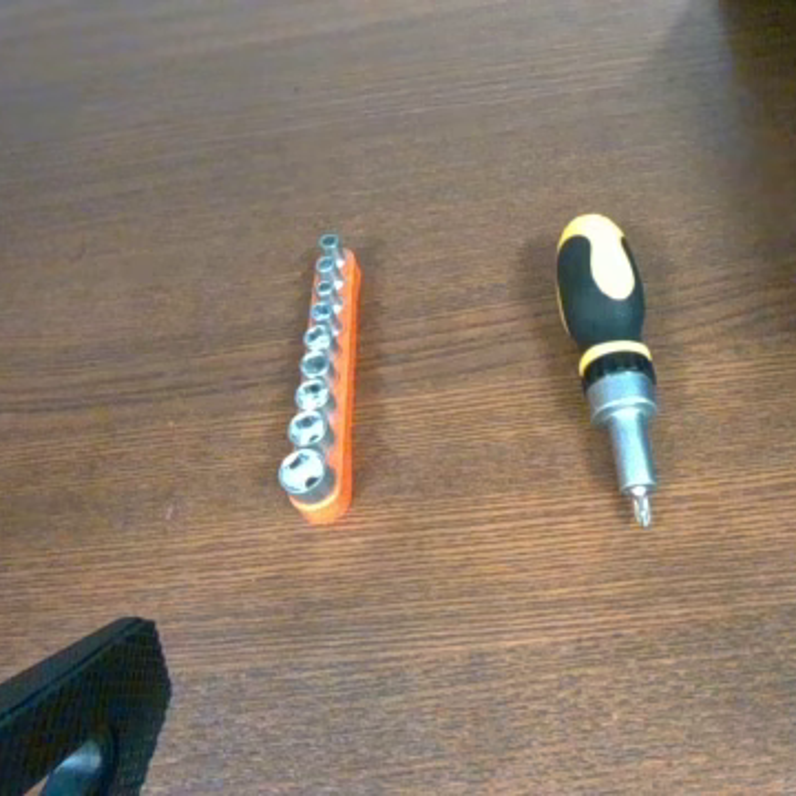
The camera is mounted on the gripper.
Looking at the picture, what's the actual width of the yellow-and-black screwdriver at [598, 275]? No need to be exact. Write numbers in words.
one inch
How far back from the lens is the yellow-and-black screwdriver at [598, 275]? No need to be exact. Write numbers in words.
ten inches
